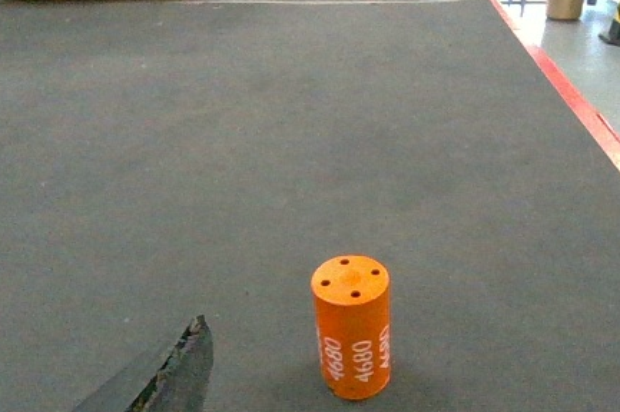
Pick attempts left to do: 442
What is the depth gap between the gripper fingertips and the spot at pixel 350,326, along the approach direction only, in cm? Use a full sentence.
The approach-axis offset between the TCP and the spot at pixel 350,326 is 17.1 cm.
Figure out whether the spot at pixel 350,326 lies left or right of the hand. Use a full sentence.
For alignment with the spot at pixel 350,326, the direction of travel is left.
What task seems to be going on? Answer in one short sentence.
The gripper seems to be approaching an orange cylinder, perhaps to pick it up.
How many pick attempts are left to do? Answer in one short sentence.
There are 442 pick attempts left to do.
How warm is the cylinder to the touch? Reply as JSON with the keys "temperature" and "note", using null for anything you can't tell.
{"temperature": null, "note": "The photo can't show how warm the cylinder is."}
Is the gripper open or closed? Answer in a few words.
Can't tell; only part shows.
